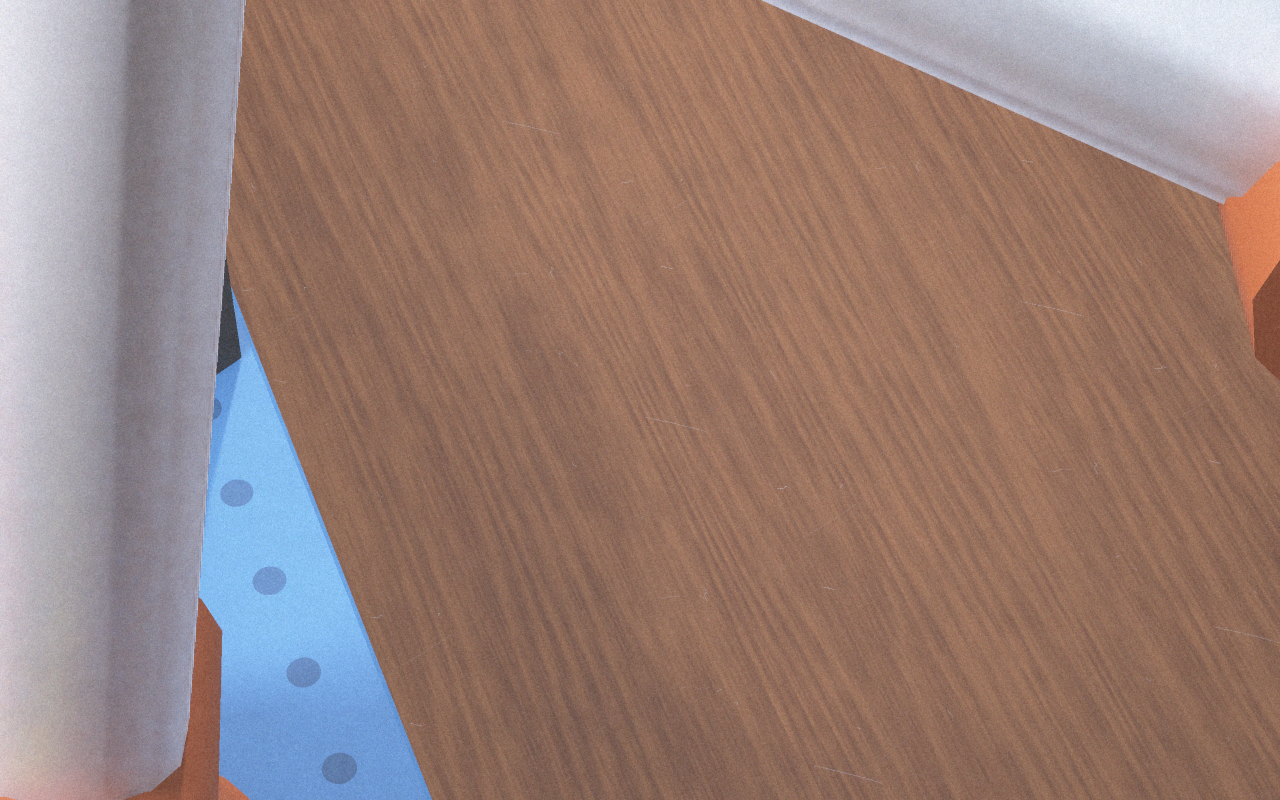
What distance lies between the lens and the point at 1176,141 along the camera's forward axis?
0.594 metres

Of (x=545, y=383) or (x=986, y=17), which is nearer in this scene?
(x=986, y=17)

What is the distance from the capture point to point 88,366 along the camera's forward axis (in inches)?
26.69

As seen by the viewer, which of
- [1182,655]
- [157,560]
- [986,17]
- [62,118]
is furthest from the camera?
[1182,655]

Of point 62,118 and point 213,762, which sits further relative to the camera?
point 213,762

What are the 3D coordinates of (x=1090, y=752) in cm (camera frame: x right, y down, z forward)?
(29.1, 22.7, 177.4)

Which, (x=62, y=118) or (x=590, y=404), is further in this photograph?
(x=590, y=404)

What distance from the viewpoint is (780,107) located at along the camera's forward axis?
2.092 meters

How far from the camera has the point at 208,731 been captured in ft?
3.017

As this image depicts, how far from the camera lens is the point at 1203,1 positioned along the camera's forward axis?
0.570 metres

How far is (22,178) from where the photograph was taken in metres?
0.621

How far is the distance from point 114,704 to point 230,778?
0.259 meters

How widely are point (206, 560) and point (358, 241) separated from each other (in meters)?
0.895

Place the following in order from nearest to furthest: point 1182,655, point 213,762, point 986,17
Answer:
point 986,17
point 213,762
point 1182,655

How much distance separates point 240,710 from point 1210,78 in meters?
0.610

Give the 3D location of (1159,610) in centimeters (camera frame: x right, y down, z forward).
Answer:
(34.7, 14.1, 183.8)

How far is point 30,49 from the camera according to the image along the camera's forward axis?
58.6 centimetres

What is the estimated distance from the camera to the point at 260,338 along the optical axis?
1.950 metres

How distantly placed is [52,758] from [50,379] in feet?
0.641

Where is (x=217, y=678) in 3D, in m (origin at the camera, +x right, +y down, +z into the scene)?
(-0.144, 0.095, 0.940)

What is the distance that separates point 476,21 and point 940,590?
60.9 centimetres

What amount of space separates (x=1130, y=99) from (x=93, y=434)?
280 mm

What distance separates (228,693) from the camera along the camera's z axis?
1.092 meters
